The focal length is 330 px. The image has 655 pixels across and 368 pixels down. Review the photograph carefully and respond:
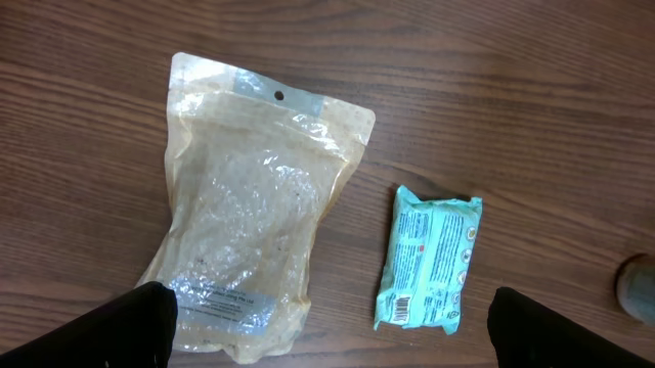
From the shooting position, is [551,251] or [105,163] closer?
[105,163]

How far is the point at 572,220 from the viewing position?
323mm

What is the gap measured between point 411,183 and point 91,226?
0.27 metres

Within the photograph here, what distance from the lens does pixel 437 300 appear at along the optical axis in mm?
290

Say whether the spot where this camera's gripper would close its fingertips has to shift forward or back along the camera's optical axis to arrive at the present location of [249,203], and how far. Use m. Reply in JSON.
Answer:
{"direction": "forward", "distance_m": 0.151}

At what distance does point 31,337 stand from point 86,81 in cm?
21.3

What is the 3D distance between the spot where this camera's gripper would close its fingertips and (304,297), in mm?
181

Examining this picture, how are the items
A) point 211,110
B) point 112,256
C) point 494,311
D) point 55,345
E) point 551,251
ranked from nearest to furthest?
1. point 55,345
2. point 494,311
3. point 211,110
4. point 112,256
5. point 551,251

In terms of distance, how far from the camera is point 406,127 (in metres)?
0.29

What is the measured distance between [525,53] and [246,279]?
1.033ft

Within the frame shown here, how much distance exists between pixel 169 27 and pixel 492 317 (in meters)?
0.29

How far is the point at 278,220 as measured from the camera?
0.827 ft

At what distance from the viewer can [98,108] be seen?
0.855 feet

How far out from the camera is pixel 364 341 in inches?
12.03

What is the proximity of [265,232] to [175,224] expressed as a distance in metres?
0.07

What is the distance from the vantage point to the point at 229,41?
0.885ft

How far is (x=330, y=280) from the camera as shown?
297 mm

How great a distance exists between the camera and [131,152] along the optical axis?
0.27m

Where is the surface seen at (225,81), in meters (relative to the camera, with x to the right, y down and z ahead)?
(-0.076, -0.077, 0.247)

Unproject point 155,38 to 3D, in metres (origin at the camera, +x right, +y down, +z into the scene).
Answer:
(-0.138, -0.117, 0.262)

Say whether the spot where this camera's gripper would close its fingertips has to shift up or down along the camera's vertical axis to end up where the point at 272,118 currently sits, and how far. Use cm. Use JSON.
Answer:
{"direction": "up", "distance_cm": 8.5}

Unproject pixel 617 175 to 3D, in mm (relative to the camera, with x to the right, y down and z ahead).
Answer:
(286, -9, 325)

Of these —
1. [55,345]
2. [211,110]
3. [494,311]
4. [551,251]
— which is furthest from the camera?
[551,251]

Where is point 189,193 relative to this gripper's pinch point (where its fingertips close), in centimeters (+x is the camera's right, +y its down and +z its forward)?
(-9.9, -2.7, 14.5)

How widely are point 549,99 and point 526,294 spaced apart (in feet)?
0.62

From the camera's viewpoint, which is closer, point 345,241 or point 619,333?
point 345,241
